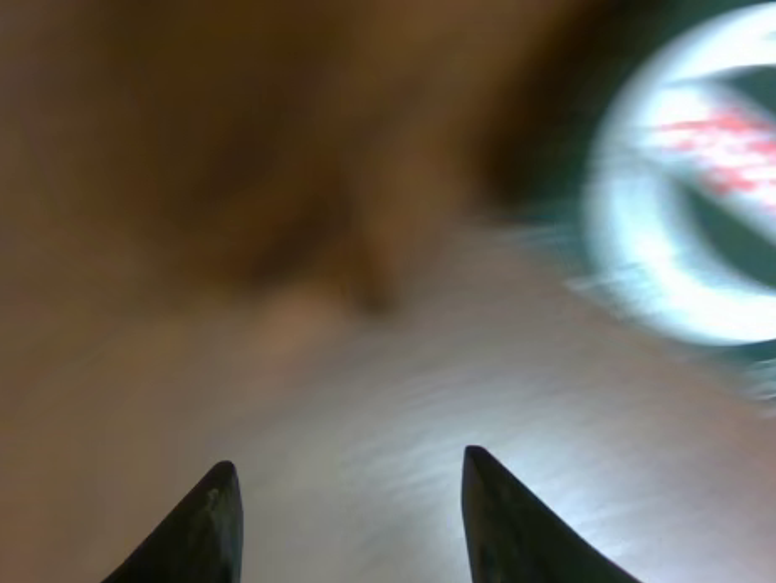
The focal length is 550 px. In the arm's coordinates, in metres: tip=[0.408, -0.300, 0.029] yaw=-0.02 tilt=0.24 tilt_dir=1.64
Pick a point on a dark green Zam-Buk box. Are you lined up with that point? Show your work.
Dark green Zam-Buk box: at (699, 204)
Where the gripper would land: (337, 419)
Error right in the picture ≈ 0.076 m
Error up in the picture ≈ 0.051 m
Picture right, in the arm's axes = (cos(yaw), sin(yaw)) = (cos(-0.02), sin(-0.02)) = (1.000, -0.020)
Picture up, in the arm's axes = (-sin(yaw), cos(yaw)) = (0.020, 1.000)
Move = error right × picture right + error up × picture up = 0.076 × (1.000, -0.020) + 0.051 × (0.020, 1.000) = (0.077, 0.049) m
Goal = tip + move = (0.408, -0.300) + (0.077, 0.049) = (0.485, -0.251) m
Length of the move = √(0.077² + 0.049²) = 0.091 m
Lined up (within 0.02 m)? 0.091 ≥ 0.02, so no
